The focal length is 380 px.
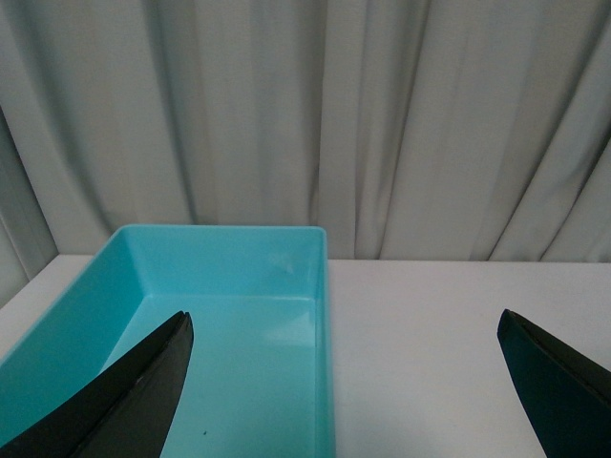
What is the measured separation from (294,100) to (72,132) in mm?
274

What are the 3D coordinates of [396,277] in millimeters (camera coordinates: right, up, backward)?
(127, -59, -531)

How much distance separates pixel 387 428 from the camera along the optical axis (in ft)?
1.129

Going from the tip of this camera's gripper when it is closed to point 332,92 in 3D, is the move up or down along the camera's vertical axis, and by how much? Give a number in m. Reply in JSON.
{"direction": "up", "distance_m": 0.172}

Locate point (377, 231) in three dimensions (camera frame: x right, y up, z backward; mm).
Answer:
(101, 4, -535)

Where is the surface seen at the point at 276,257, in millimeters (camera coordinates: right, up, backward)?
(-34, -27, -455)

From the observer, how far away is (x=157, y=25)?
15.16 inches

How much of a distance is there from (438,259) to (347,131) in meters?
0.249

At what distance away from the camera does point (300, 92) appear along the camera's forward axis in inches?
16.64

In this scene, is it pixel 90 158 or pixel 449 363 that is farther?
pixel 90 158

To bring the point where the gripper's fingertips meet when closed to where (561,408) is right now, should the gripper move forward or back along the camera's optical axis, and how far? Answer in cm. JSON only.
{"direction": "back", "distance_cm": 2.2}

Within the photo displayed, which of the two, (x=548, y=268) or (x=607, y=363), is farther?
(x=548, y=268)

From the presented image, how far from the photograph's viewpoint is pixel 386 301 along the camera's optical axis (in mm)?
487

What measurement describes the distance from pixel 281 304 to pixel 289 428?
0.162 metres

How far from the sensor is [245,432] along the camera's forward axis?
332 millimetres

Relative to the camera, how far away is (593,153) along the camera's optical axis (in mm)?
462

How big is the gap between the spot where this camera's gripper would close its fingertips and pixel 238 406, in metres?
0.296

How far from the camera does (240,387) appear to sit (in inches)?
14.62

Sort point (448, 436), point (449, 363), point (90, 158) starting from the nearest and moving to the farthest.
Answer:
point (448, 436)
point (449, 363)
point (90, 158)

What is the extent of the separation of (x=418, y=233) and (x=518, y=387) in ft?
1.472

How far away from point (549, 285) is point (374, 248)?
0.242 metres

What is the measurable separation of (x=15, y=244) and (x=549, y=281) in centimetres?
71.5

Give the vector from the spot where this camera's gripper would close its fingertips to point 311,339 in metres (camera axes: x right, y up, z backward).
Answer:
(-0.002, -0.095, -0.323)

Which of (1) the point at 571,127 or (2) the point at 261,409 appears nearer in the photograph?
(2) the point at 261,409

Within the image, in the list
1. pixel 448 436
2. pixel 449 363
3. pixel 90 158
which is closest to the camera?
pixel 448 436

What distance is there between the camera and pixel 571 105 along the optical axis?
42.0cm

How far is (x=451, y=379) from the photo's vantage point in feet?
1.279
